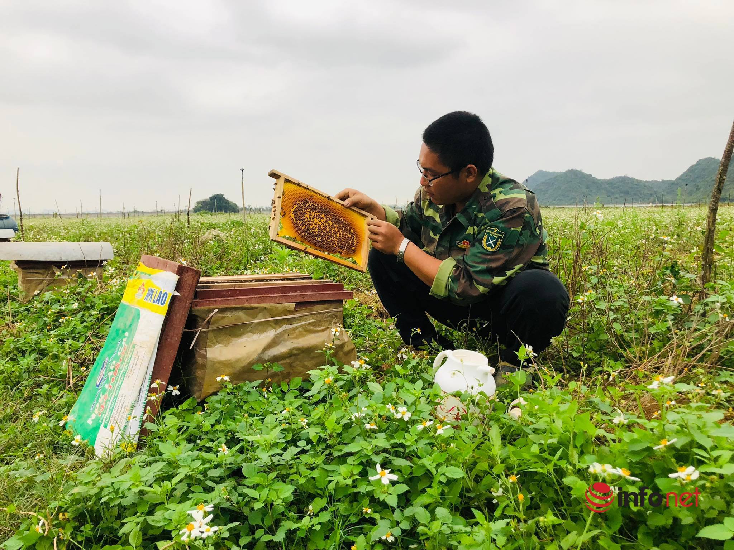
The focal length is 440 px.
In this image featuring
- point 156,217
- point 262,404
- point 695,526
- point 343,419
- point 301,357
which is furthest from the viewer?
point 156,217

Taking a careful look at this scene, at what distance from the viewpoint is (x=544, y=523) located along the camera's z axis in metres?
1.43

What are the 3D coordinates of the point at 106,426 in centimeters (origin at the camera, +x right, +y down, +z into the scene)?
(-146, 85, 247)

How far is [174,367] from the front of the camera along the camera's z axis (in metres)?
2.89

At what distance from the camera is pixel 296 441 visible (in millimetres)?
2158

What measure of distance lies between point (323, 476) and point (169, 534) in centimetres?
65

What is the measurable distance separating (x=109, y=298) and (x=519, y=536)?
13.6 feet

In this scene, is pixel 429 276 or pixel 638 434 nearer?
pixel 638 434

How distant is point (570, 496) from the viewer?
170 cm

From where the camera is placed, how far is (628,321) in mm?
3227

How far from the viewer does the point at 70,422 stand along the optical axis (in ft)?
8.66

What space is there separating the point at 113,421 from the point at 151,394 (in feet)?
1.02

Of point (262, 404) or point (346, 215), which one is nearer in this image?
point (262, 404)

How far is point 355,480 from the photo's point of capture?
5.97 ft

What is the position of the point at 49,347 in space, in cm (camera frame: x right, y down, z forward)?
(-255, 59, 352)

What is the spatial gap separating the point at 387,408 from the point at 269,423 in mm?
567

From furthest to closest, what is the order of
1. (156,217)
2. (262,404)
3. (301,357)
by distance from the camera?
(156,217) > (301,357) > (262,404)

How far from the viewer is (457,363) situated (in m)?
2.35

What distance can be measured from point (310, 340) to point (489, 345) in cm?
148

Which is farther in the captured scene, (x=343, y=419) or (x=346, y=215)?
(x=346, y=215)

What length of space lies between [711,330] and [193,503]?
3.01 meters

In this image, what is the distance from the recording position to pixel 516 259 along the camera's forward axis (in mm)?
2994

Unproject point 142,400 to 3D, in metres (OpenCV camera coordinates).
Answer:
(-1.28, 0.72, 2.49)
